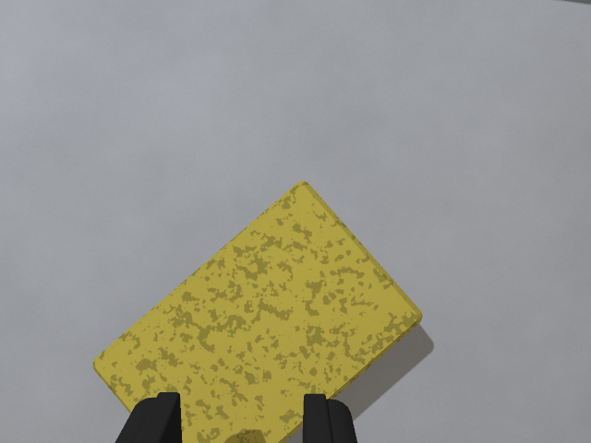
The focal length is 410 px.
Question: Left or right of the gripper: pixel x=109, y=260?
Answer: left

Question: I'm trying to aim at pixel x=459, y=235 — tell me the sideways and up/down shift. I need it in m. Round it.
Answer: right by 0.09, up by 0.03

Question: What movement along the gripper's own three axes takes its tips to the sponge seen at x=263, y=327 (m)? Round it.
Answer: right by 0.00, up by 0.01, forward by 0.04

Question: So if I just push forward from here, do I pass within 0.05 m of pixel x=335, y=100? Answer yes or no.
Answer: no

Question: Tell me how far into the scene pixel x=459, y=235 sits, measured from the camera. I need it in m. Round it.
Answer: 0.18

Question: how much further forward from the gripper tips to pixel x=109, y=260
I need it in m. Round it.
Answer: 0.09

